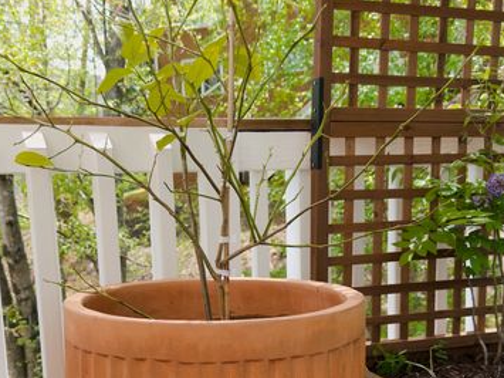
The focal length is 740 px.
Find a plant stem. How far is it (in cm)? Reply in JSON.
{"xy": [226, 186], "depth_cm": 127.6}
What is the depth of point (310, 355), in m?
1.104
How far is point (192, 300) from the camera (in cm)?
143.8
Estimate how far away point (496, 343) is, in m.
1.908
